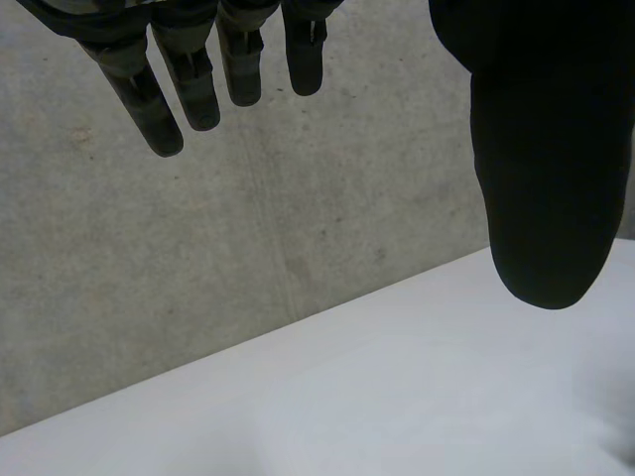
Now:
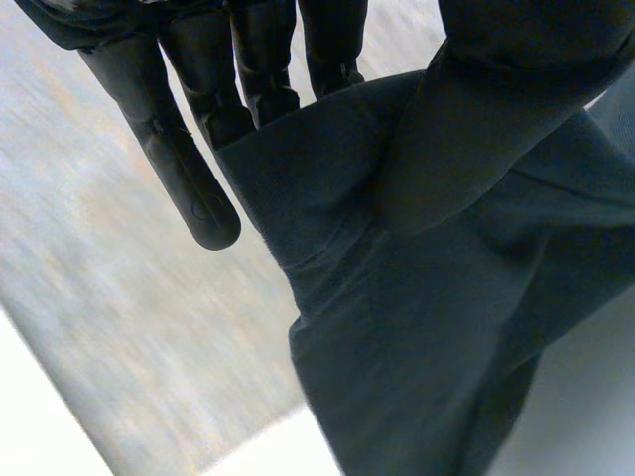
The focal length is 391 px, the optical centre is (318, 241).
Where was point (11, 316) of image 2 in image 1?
out of view
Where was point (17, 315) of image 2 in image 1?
out of view
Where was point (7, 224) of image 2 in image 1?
out of view
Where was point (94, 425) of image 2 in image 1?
out of view
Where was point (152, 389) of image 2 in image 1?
out of view
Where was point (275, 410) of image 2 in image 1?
[112, 381]
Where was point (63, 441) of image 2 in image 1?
out of view
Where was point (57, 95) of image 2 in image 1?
out of view
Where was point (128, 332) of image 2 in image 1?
out of view
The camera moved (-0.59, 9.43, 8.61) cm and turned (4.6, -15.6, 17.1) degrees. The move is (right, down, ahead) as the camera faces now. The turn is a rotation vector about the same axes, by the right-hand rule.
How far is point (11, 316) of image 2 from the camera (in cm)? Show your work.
In image 1: out of view, so can't triangulate
Depth by eye ≈ 55.5 cm
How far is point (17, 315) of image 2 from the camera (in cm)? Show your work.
In image 1: out of view, so can't triangulate
Depth by eye ≈ 55.6 cm
